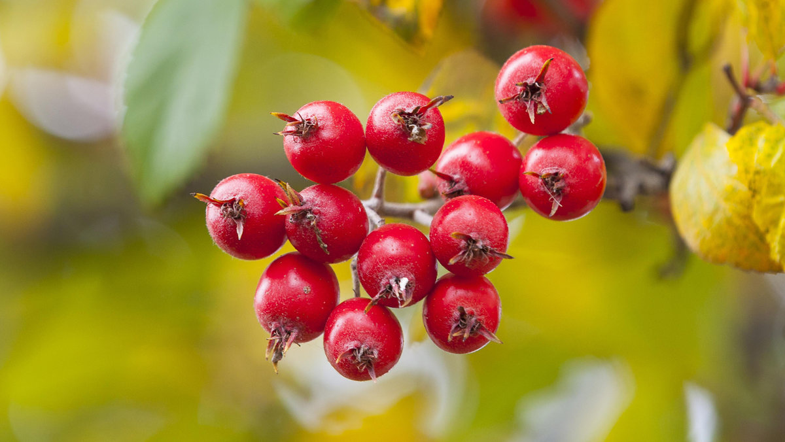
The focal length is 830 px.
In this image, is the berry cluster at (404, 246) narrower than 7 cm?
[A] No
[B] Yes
B

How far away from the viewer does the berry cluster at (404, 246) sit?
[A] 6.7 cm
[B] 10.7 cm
B

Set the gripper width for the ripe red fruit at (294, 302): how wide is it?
1.0 cm

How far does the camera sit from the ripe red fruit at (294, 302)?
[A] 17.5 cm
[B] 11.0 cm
B

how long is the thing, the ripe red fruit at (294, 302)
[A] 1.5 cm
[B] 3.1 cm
A

